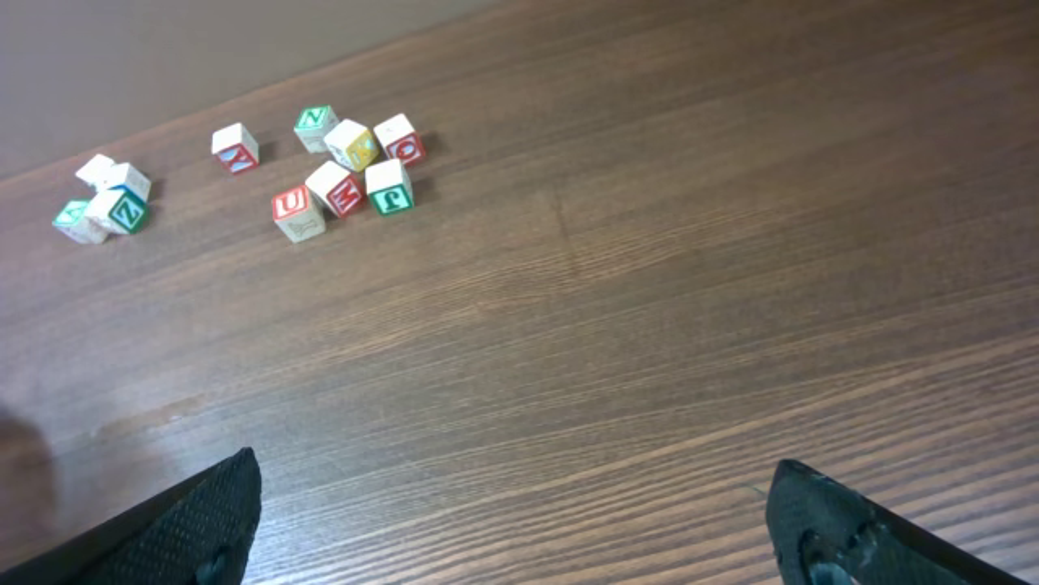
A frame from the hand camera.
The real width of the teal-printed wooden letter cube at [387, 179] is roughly 3.4 cm.
